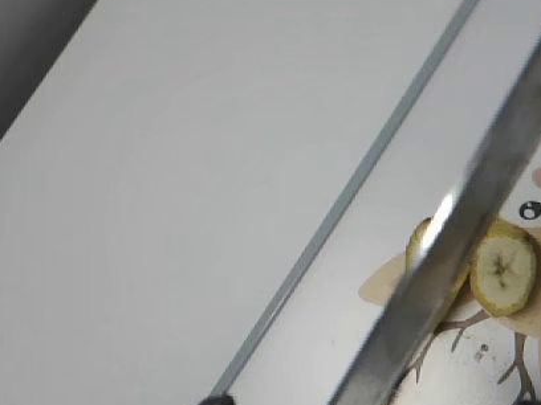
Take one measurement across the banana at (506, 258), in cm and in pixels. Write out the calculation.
Actual span ≈ 4.1 cm
Edges: (489, 313), (517, 227)
Span in the image = √((517 - 489)² + (313 - 227)²) = 90 px
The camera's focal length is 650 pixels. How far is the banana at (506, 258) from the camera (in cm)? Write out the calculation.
Depth = focal length × actual span / span in the image = 650 × 4.1 / 90 = 29.6 cm
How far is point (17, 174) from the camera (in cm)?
41.8
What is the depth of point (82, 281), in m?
0.391
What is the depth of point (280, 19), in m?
0.381
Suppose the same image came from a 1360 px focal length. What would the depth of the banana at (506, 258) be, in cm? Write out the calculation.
Depth = focal length × actual span / span in the image = 1360 × 4.1 / 90 = 62.0 cm
